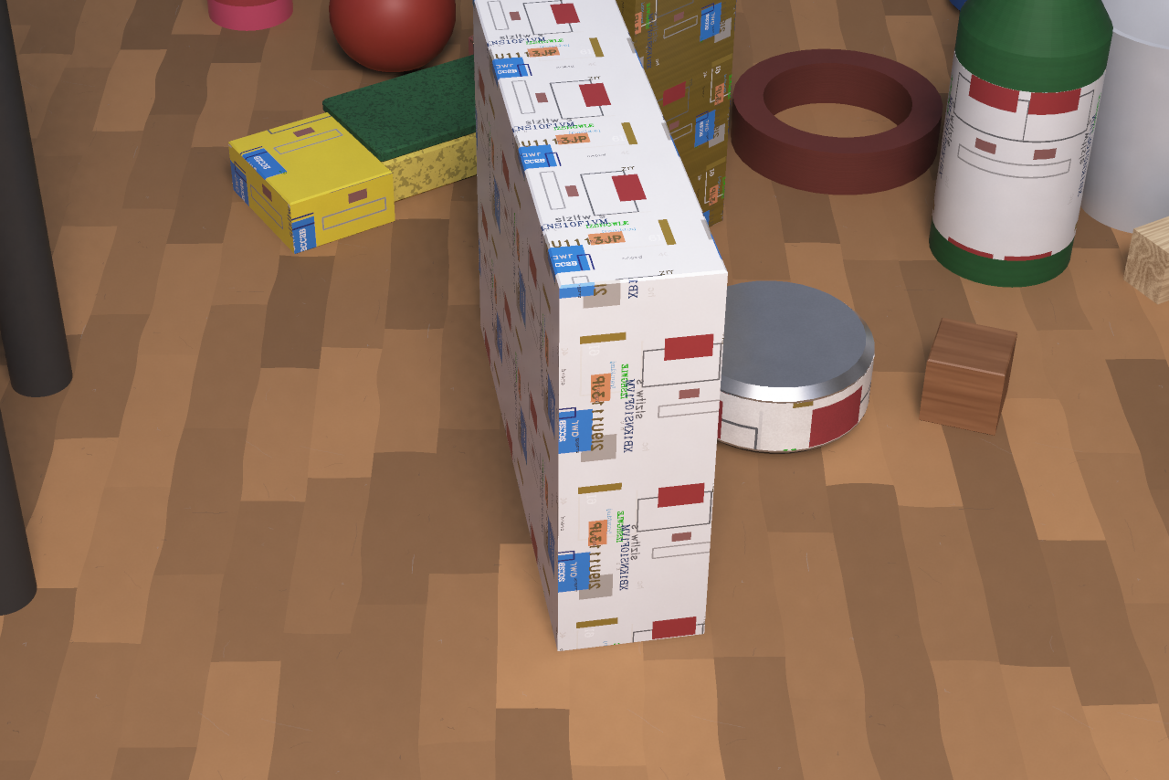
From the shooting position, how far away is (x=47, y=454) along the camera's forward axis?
33.77 inches

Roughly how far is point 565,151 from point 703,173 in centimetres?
24.9

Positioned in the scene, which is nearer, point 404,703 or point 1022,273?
point 404,703

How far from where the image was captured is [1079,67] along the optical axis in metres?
0.895

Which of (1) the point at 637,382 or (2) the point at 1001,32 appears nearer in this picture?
(1) the point at 637,382

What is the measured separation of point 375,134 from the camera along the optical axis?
1004mm

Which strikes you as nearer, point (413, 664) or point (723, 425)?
point (413, 664)

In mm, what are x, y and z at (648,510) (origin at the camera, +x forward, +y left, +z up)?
(734, -23, -43)

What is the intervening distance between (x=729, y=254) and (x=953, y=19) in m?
0.279

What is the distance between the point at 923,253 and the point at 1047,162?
3.36 inches

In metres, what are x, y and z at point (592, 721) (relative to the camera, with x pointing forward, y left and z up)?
(0.742, -0.003, -0.119)

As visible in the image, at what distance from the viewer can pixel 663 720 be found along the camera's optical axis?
0.743 m

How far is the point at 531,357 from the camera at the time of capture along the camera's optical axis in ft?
2.493

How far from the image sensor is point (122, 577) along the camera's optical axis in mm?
799

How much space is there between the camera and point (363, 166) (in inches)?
38.79

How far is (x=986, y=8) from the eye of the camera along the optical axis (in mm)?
900

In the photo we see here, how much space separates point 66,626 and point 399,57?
16.53 inches
